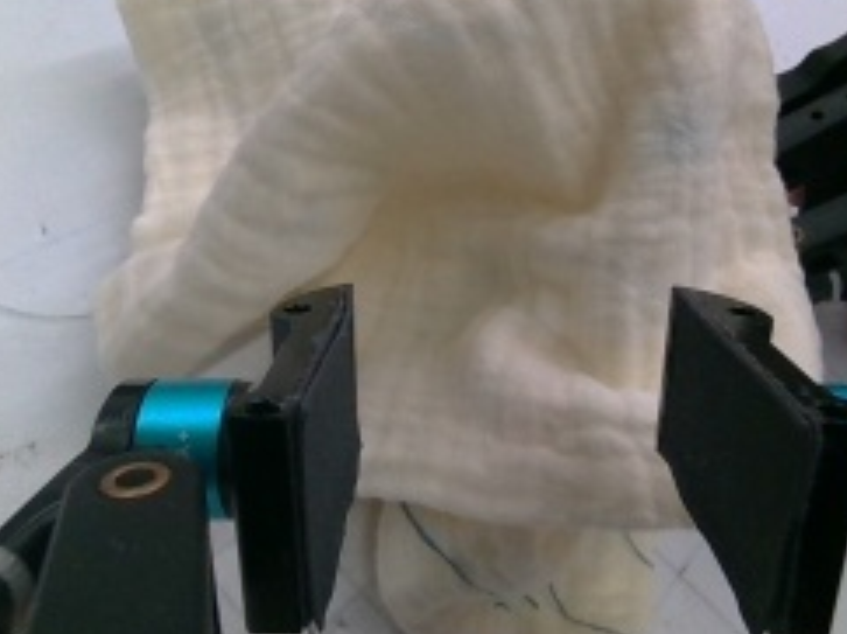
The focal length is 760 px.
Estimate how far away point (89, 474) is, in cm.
6.7
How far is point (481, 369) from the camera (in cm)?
12.4
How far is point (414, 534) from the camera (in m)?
0.152
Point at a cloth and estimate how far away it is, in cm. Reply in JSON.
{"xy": [330, 162], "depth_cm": 11.6}
